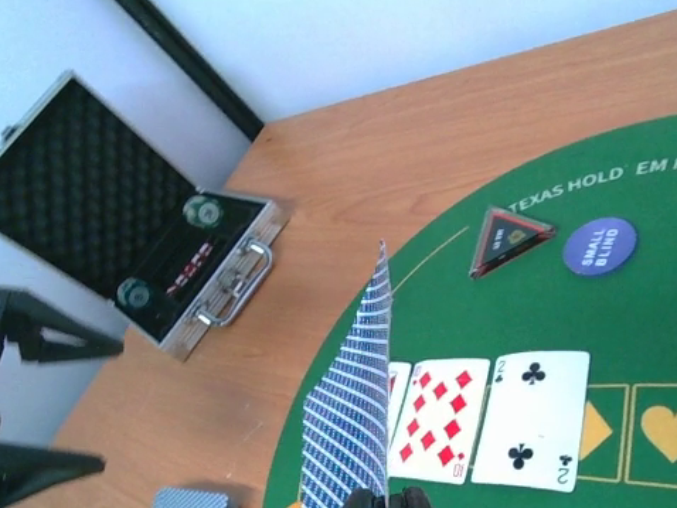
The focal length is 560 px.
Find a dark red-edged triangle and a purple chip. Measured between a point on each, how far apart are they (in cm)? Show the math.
Dark red-edged triangle: pixel (513, 237), depth ≈ 40.7 cm
Purple chip: pixel (599, 244), depth ≈ 36.3 cm
Difference across the image ≈ 4.8 cm
Depth difference = 40.7 - 36.3 = 4.4 cm
Straight-line distance = √(difference across the image² + depth difference²) = √(4.8² + 4.4²) = 6.5 cm
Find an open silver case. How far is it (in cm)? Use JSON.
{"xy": [88, 197], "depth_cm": 69.1}
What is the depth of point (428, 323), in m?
0.420
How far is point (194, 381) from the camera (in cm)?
57.4
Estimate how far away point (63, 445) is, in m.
0.669
